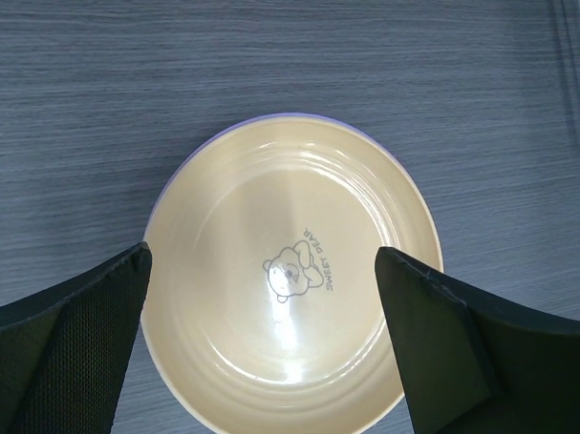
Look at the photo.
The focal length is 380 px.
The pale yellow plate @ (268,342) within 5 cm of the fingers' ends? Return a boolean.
false

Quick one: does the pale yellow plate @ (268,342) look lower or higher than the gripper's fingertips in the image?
lower

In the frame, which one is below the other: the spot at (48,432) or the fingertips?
the spot at (48,432)

